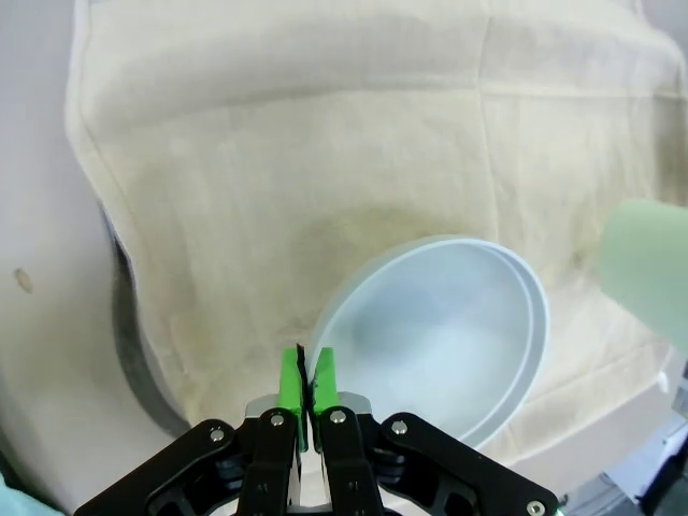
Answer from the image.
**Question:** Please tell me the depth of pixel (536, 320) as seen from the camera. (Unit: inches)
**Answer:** 6.6in

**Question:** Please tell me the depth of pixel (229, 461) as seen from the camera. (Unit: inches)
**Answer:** 3.7in

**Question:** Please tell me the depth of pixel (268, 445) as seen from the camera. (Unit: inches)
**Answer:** 3.8in

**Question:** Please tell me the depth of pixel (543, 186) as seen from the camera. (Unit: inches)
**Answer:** 8.2in

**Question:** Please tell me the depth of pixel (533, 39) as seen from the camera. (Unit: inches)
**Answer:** 6.8in

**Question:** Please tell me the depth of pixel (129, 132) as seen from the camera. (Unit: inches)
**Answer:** 5.9in

